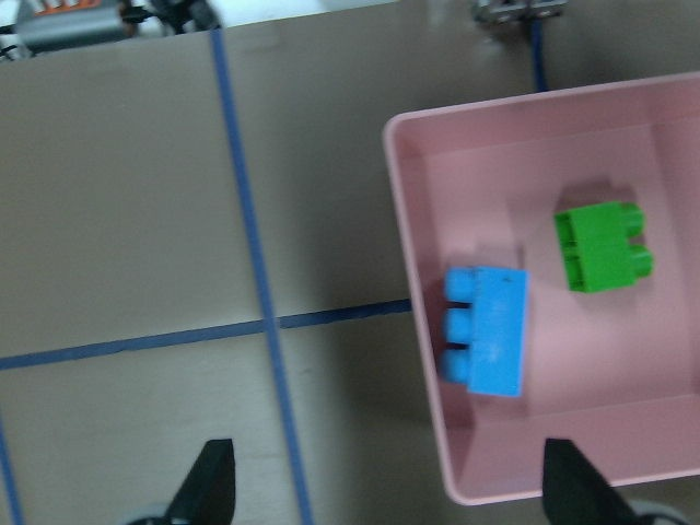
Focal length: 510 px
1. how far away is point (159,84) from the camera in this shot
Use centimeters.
About 40.3 cm from the camera.
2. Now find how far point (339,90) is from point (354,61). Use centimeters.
About 2.5 cm, straight-line.
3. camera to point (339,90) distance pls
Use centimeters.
It's 40.3 cm away.
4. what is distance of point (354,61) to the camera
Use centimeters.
Looks like 40.2 cm.
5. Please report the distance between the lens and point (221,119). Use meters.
Maybe 0.404 m.
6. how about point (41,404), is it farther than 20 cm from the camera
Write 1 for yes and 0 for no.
1
